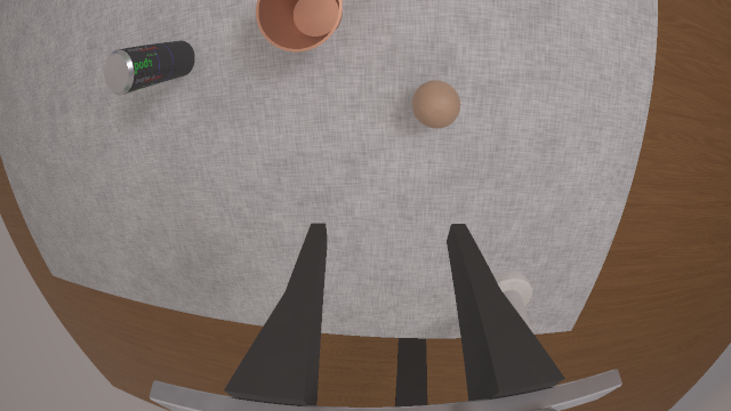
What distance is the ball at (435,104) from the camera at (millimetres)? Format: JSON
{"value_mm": 331}
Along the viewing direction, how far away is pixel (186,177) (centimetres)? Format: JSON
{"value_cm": 47.4}
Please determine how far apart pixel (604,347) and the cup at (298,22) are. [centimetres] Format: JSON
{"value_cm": 285.3}
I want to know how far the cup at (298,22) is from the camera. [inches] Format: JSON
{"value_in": 13.6}
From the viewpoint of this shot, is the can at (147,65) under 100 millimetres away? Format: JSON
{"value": false}
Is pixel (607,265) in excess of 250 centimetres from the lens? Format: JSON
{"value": false}
